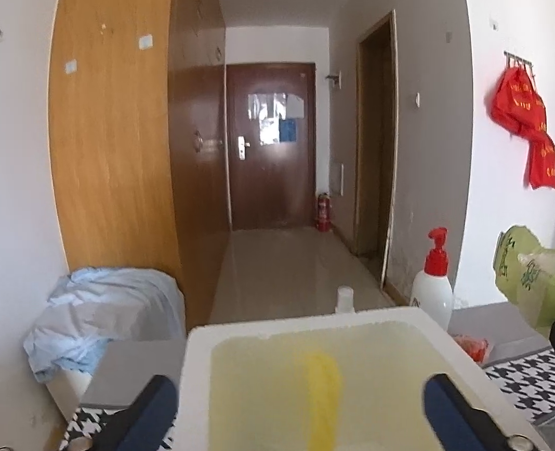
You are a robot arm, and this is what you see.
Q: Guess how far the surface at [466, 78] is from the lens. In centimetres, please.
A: The surface at [466, 78] appears at a camera distance of 115.7 centimeters.
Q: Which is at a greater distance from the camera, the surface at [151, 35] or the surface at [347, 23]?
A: Between the surface at [151, 35] and the surface at [347, 23], the greater distance from the camera belongs to the surface at [347, 23].
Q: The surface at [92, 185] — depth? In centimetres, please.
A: The distance from the camera to the surface at [92, 185] is 122.1 centimeters.
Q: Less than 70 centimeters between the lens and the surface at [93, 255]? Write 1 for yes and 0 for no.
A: 0
